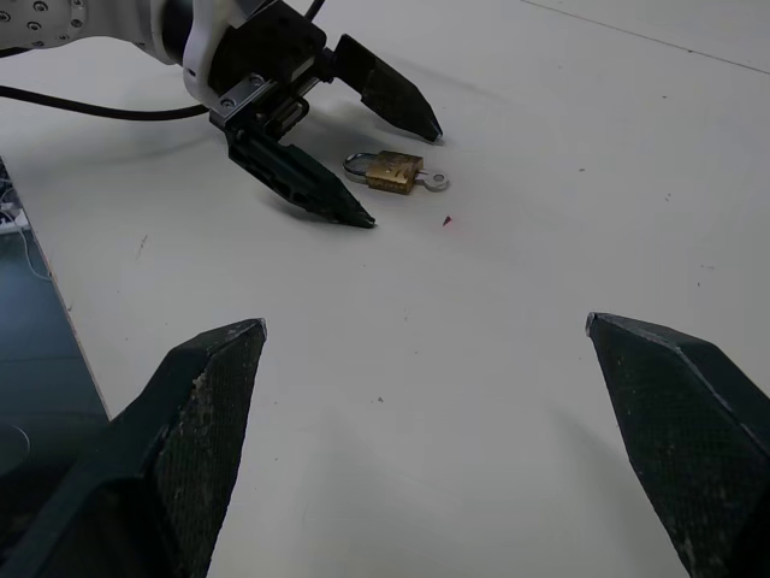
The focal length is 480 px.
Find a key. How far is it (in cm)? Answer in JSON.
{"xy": [386, 171], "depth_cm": 24.5}
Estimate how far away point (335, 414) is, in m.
0.17
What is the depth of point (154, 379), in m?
0.07
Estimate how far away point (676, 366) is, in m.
0.07
